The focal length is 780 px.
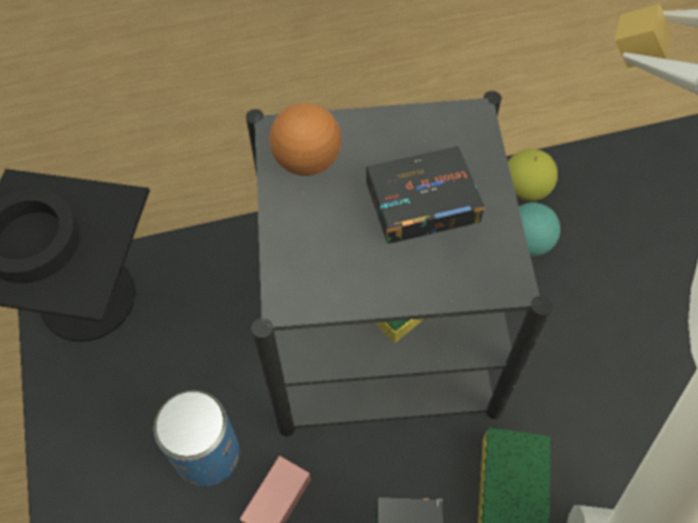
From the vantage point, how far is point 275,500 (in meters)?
0.829

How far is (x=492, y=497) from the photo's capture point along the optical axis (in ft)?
2.691

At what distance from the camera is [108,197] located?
0.887 meters

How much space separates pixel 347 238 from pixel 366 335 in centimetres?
13.7

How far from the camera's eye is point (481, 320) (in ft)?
2.658

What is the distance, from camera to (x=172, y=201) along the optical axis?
185.7 centimetres

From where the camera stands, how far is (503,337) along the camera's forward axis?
2.624ft

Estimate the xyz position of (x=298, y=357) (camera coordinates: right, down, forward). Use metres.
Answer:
(-0.051, 0.097, 0.791)

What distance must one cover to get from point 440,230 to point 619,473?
37.6cm

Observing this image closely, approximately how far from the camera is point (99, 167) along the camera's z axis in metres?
1.911

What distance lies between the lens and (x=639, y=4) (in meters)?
2.173

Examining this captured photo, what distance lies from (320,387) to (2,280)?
1.217 feet

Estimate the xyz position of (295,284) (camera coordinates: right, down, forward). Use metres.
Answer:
(-0.047, 0.020, 0.684)

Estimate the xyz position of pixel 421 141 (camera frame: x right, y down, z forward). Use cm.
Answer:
(7.0, -11.7, 76.3)

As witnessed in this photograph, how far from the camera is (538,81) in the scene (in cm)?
203.6

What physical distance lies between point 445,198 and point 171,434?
36.0cm

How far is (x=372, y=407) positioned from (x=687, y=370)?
37.5cm
